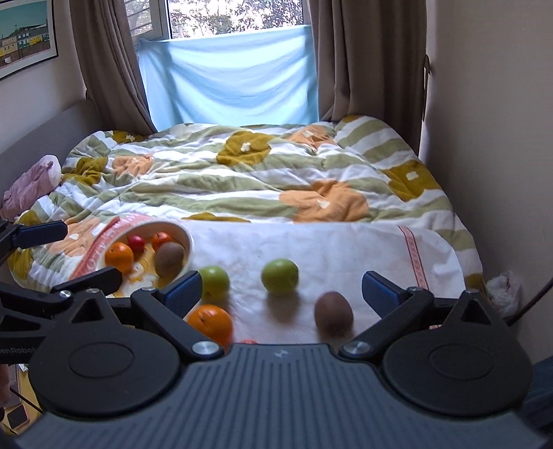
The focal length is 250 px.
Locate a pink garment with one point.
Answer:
(31, 187)

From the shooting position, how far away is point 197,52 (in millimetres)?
1324

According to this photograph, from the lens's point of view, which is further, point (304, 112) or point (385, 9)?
point (304, 112)

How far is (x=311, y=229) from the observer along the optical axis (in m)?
0.472

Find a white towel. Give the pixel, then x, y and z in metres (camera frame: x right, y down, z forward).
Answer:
(346, 249), at (0.113, 0.063, 0.426)

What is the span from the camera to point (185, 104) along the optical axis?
154.4cm

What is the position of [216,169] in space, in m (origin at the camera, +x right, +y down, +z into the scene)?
(-0.255, -0.172, 1.011)

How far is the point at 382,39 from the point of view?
100.1 cm

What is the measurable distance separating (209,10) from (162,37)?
0.354 meters

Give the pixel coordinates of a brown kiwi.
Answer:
(334, 314)

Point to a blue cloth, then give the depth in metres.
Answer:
(228,79), 1.434 metres

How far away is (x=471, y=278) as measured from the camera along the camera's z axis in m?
0.502

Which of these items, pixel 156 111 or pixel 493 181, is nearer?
pixel 493 181

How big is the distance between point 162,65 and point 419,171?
1614 millimetres

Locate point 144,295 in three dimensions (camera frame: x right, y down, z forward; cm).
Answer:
(-5.1, 3.1, 8.4)

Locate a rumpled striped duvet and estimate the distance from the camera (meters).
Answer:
(242, 173), 0.985 meters

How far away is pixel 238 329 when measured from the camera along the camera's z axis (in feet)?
1.058

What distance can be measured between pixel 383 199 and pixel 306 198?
9.97 inches

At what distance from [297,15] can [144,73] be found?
3.423ft

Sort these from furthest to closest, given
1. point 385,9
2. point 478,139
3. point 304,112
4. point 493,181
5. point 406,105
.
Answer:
point 304,112, point 406,105, point 385,9, point 478,139, point 493,181

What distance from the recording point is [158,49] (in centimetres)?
128.9

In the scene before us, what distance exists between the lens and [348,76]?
1102mm

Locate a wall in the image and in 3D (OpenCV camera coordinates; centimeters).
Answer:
(484, 138), at (78.0, -28.1, 71.9)
